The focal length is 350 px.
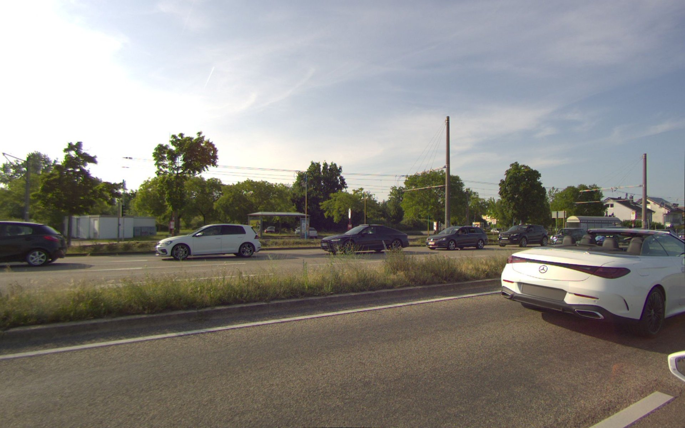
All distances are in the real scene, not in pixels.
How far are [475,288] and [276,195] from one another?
4495cm

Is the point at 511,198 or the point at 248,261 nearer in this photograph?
the point at 248,261

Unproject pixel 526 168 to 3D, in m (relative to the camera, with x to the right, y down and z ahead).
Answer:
(16.44, -4.19, 31.93)

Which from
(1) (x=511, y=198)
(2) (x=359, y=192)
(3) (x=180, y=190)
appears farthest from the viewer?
(2) (x=359, y=192)

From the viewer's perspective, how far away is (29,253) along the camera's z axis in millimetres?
11597

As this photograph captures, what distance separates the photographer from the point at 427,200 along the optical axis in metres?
49.7

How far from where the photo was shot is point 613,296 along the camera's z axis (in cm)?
418

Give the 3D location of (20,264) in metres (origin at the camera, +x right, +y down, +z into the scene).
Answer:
(-10.58, 1.48, 11.45)

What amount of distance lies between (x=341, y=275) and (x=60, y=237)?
11138mm

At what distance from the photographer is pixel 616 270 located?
14.4ft

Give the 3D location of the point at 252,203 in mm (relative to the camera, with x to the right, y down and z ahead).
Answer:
(-11464, -1571, 43533)

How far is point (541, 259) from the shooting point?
4.37 metres

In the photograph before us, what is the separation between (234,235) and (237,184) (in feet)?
107

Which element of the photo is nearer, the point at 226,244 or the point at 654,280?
the point at 654,280

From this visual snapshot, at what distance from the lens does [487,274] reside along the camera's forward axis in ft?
14.5

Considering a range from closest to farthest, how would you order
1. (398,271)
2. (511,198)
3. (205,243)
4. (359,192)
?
1. (398,271)
2. (205,243)
3. (511,198)
4. (359,192)

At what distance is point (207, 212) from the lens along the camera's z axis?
4876cm

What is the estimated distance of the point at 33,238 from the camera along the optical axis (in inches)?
452

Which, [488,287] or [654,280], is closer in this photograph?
[488,287]

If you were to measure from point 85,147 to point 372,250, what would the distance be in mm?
18078

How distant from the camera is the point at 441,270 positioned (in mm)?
7554

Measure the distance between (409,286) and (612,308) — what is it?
342 cm

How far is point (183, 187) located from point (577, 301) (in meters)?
21.0
